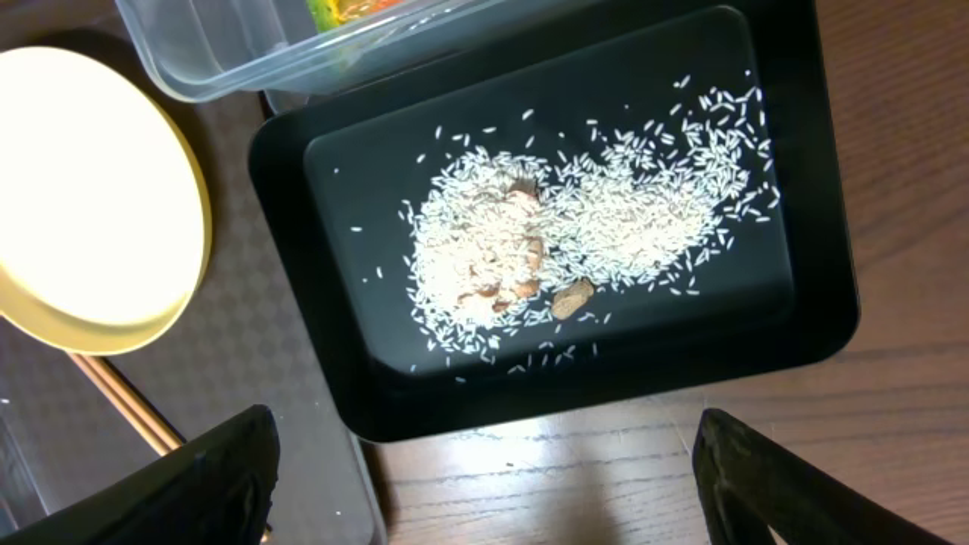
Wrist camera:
Q: how far to the black tray at (772, 318) from the fingertips
No need to be exact.
A: 24 cm.
